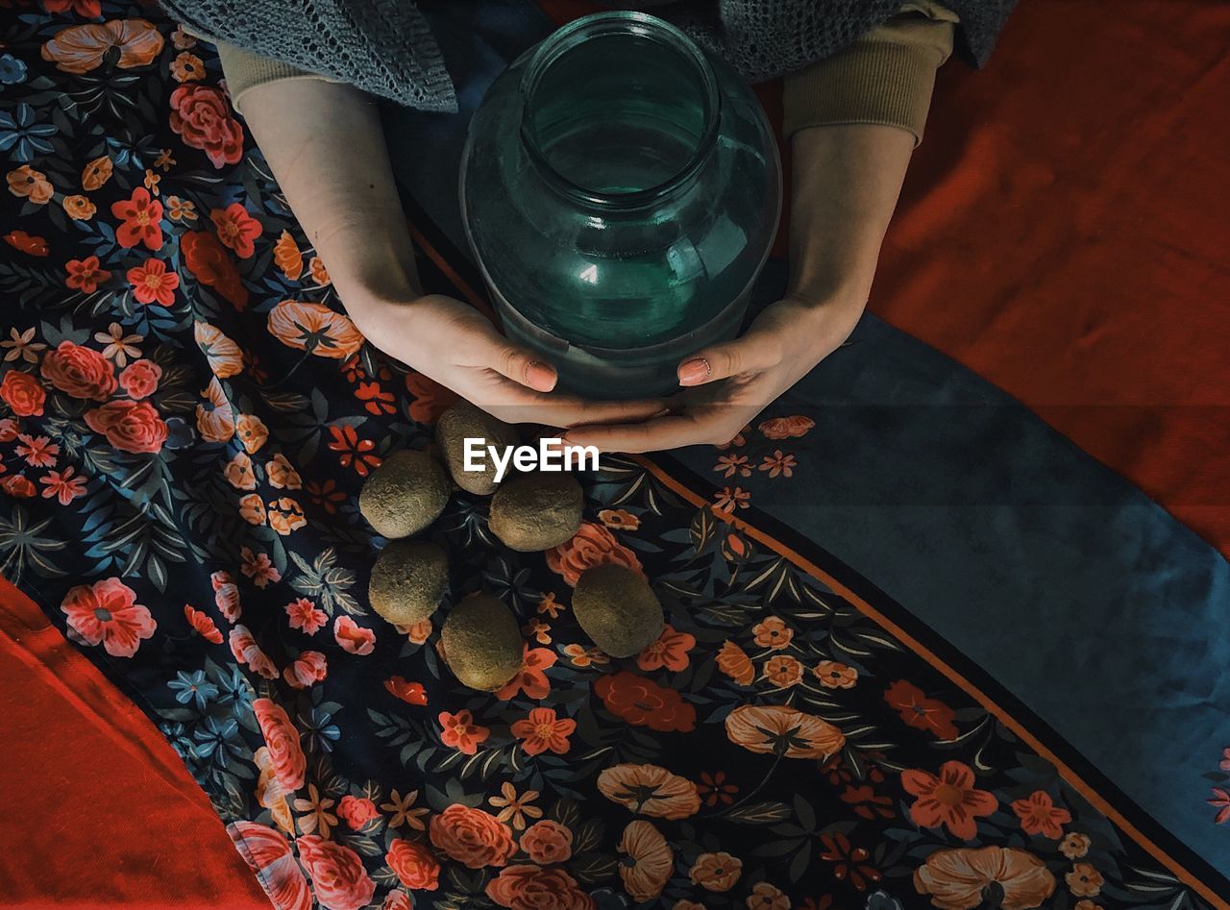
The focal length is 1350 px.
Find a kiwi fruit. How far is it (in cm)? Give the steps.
Position in the image: (536, 510)
Edges: (488, 526), (583, 497)
Size in the image = √((583 − 488)² + (526 − 497)²) = 99 px
Real size ≈ 6.2 cm
Depth = focal length × real size ÷ size in the image = 1350 × 6.2 ÷ 99 = 84.5 cm
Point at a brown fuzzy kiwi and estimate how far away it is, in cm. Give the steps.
Position in the image: (618, 609)
Edges: (582, 572), (650, 645)
Size in the image = √((650 − 582)² + (645 − 572)²) = 100 px
Real size ≈ 6.1 cm
Depth = focal length × real size ÷ size in the image = 1350 × 6.1 ÷ 100 = 82.3 cm
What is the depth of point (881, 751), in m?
0.83
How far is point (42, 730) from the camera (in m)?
0.90
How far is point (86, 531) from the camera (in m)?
0.90
